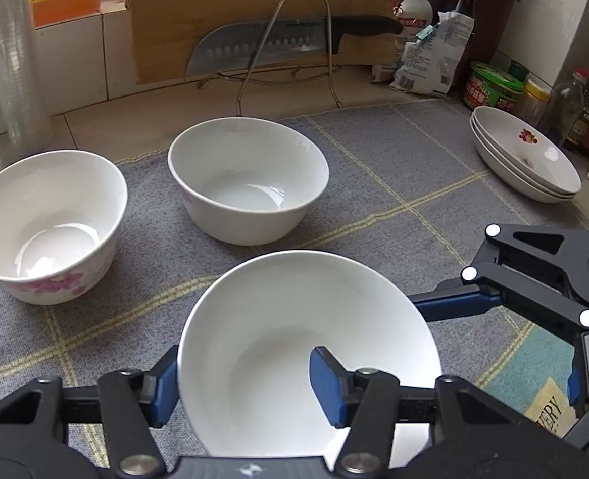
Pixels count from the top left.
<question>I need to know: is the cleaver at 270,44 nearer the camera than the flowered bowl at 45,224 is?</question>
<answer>No</answer>
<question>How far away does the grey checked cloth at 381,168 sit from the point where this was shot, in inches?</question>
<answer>Approximately 14.6in.</answer>
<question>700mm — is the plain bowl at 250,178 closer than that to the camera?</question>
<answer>Yes</answer>
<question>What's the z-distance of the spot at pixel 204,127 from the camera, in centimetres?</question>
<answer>Approximately 26.6cm.</answer>
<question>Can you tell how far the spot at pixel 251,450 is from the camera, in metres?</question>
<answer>Looks like 0.138m.</answer>
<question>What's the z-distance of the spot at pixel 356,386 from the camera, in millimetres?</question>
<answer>Its depth is about 108mm.</answer>
